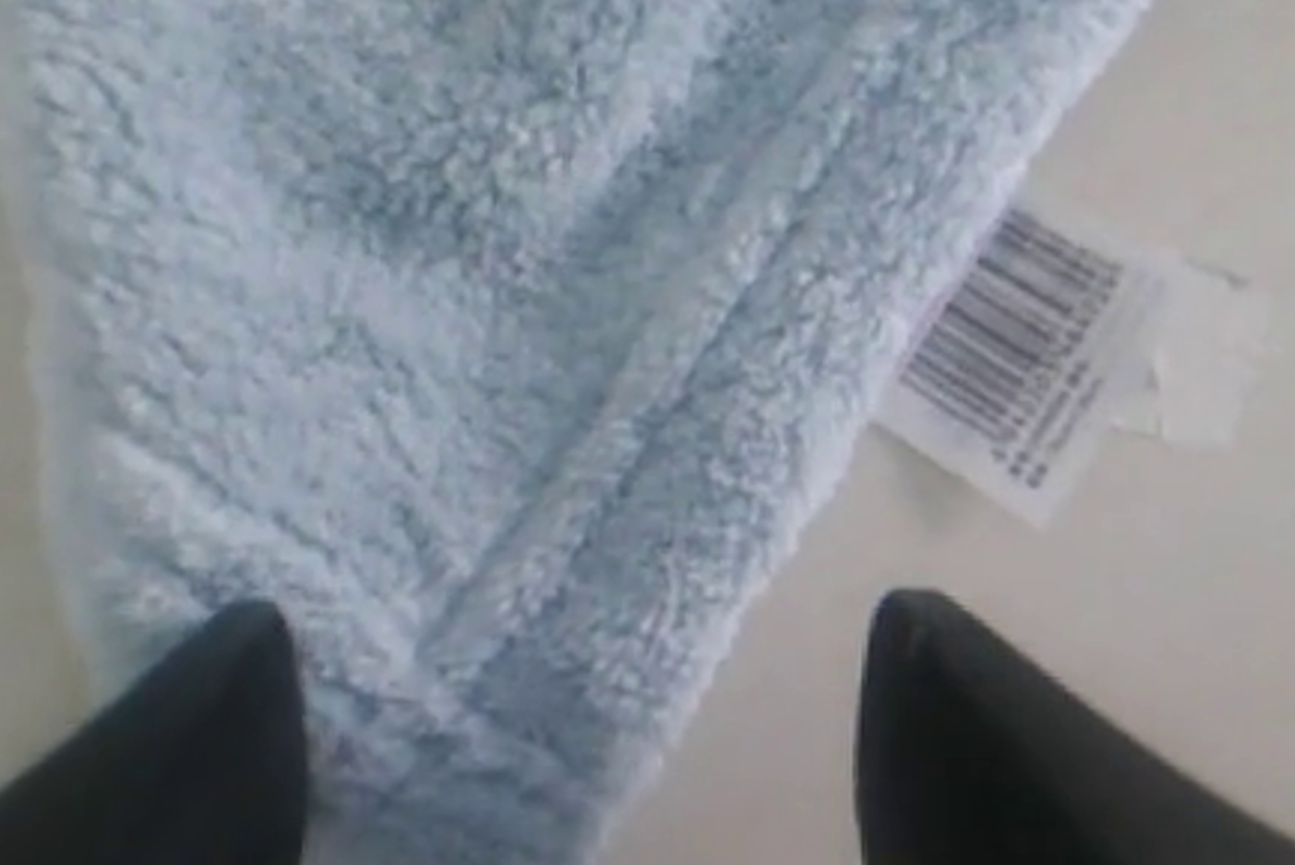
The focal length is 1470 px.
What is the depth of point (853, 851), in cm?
14.1
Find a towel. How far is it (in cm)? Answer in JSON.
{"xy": [509, 118], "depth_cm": 13.0}
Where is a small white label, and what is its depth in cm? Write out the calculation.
Pixel: (1009, 387)
Edge pixels: (957, 473), (1103, 243)
Apparent size = √((1103 − 957)² + (473 − 243)²) = 272 px
Physical size ≈ 2.9 cm
Distance from the camera = focal length × physical size / apparent size = 1470 × 2.9 / 272 = 15.7 cm
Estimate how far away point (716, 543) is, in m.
0.14
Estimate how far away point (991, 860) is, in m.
0.09
